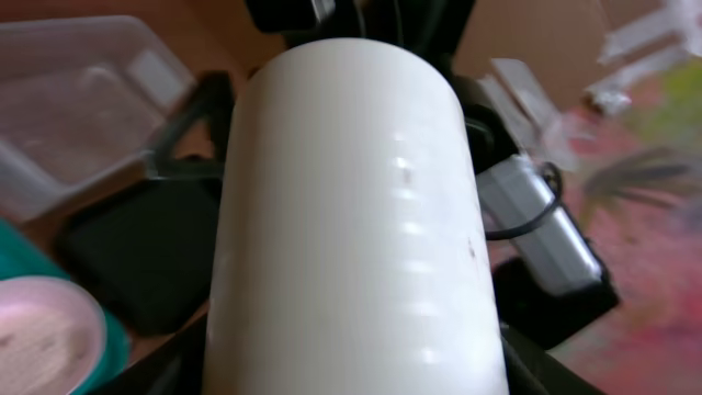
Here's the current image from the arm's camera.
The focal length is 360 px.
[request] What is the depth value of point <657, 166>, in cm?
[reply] 84.2 cm
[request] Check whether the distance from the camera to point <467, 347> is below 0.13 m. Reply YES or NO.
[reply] YES
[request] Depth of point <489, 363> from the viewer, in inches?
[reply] 2.6 in
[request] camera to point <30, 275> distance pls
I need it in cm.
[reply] 37.4 cm
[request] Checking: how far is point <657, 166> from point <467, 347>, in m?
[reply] 1.059 m
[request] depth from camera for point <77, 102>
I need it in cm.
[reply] 51.6 cm
